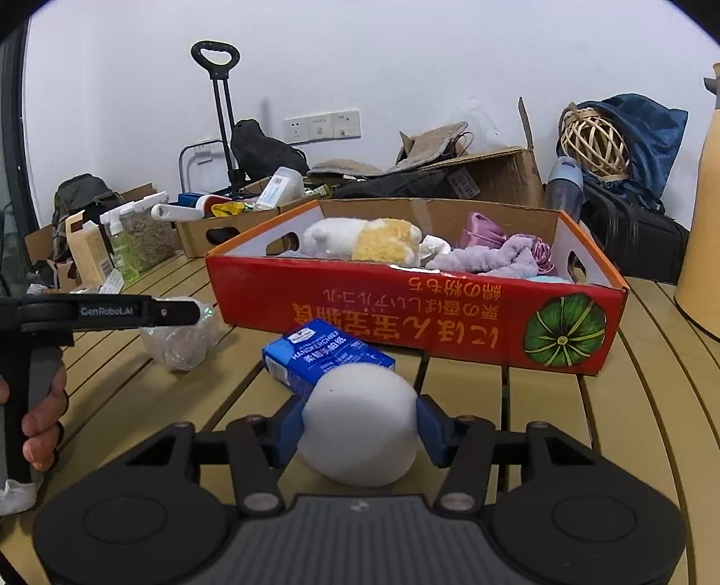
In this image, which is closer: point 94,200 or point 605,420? point 605,420
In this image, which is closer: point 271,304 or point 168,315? point 168,315
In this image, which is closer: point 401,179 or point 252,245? point 252,245
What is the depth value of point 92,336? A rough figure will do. 317 millimetres
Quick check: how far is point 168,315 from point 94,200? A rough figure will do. 1442 millimetres
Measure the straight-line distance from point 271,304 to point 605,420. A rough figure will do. 260 millimetres
